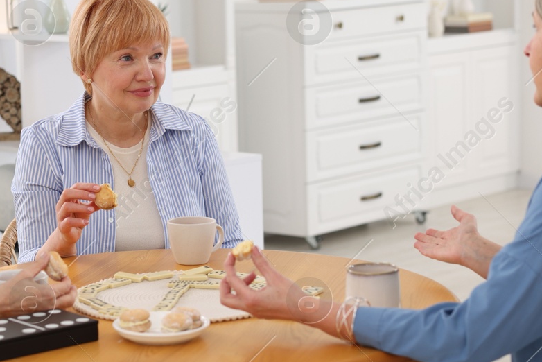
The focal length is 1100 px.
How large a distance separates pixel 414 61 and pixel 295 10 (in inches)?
35.8

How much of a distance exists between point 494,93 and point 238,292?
18.7 feet

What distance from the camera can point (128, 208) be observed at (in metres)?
2.43

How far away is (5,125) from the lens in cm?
407

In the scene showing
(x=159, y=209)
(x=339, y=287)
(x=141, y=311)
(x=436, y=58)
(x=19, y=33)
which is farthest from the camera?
(x=436, y=58)

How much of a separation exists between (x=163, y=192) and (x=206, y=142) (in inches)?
7.6

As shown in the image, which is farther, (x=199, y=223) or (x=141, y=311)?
(x=199, y=223)

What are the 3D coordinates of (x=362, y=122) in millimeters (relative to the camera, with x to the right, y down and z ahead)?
(482, -310, 5907)

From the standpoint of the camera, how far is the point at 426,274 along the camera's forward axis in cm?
507

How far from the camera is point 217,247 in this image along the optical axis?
7.81ft

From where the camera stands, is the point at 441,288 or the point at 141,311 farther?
the point at 441,288

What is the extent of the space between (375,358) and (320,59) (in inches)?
162

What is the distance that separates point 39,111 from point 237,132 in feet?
7.35

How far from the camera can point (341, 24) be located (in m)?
5.68

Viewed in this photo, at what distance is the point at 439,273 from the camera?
509cm

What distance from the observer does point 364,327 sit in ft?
5.33

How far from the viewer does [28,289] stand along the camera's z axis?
172 centimetres

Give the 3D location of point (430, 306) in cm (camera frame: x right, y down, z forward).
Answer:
(23, 18, 164)

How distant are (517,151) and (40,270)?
5894 mm

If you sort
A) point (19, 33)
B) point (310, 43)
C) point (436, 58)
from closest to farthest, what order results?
point (19, 33) → point (310, 43) → point (436, 58)

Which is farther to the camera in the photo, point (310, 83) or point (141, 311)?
point (310, 83)

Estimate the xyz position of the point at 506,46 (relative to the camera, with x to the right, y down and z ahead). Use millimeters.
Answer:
(1474, -846, 7106)

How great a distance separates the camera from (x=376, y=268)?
1777mm
